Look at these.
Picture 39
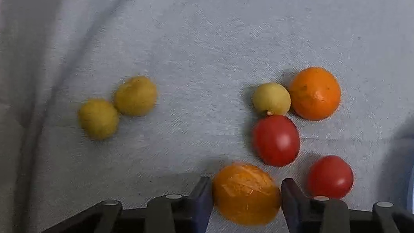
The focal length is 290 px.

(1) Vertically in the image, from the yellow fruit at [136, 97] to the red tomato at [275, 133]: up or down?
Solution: Down.
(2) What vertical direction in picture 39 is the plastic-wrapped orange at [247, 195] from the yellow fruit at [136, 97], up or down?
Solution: Down.
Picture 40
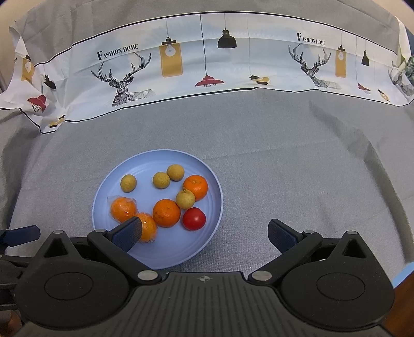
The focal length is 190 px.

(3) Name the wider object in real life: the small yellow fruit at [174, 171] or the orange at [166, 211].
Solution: The orange.
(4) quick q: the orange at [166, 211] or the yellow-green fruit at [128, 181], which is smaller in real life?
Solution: The yellow-green fruit.
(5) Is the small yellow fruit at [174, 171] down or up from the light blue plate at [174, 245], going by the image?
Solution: Up.
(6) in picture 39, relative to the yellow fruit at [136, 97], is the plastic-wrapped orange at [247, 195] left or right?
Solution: Right.
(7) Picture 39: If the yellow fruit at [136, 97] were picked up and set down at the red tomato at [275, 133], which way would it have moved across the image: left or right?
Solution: Right.
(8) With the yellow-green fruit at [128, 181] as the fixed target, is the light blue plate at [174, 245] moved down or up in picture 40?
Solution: Up.
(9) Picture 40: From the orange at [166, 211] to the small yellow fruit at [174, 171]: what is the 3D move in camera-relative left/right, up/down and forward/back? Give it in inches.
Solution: Right: 0.2 in, up: 2.1 in, forward: 2.0 in.
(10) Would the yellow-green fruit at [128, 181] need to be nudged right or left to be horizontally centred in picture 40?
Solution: Right.
